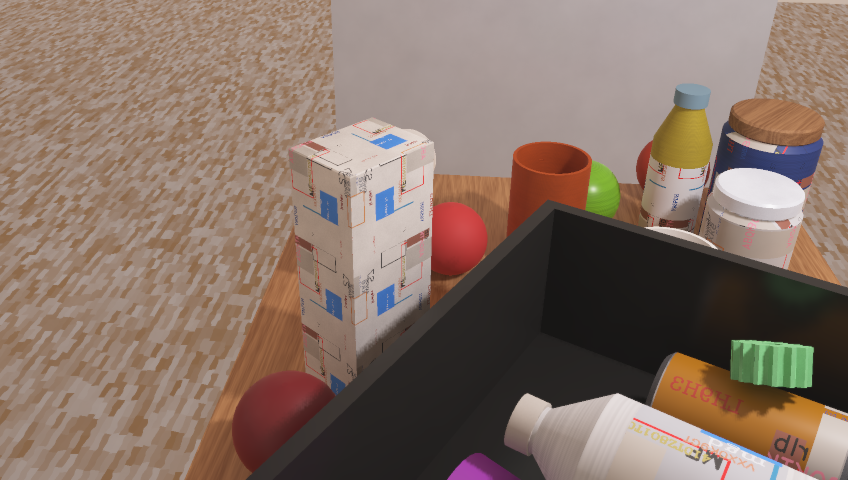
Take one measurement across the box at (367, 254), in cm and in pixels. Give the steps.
Physical size: about 9.2 cm
Edge pixels: (297, 260), (430, 250)
Size in pixels = sqrt((430 - 297)^2 + (260 - 250)^2) = 133 px
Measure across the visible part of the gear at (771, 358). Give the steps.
Physical size: about 2.6 cm
Edge pixels: (770, 385), (773, 342)
Size in pixels = sqrt((773 - 770)^2 + (385 - 342)^2) = 43 px
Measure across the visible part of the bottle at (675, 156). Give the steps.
Physical size: about 5.1 cm
Edge pixels: (651, 152), (708, 162)
Size in pixels = sqrt((708 - 651)^2 + (162 - 152)^2) = 58 px
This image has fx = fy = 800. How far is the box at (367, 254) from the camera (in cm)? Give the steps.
Distance = focal length * physical size / size in pixels = 800 * 9.2 / 133 = 55.3 cm
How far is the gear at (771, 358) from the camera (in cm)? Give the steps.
Distance = focal length * physical size / size in pixels = 800 * 2.6 / 43 = 48.4 cm
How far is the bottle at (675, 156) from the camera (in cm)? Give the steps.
Distance = focal length * physical size / size in pixels = 800 * 5.1 / 58 = 70.3 cm
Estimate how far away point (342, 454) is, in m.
0.425
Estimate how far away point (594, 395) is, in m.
0.597
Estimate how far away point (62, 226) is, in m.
2.395
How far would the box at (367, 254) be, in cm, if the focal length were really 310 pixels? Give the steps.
Distance = focal length * physical size / size in pixels = 310 * 9.2 / 133 = 21.4 cm
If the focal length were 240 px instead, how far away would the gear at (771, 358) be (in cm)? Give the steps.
Distance = focal length * physical size / size in pixels = 240 * 2.6 / 43 = 14.5 cm
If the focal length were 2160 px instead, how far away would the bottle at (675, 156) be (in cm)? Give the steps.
Distance = focal length * physical size / size in pixels = 2160 * 5.1 / 58 = 189.9 cm
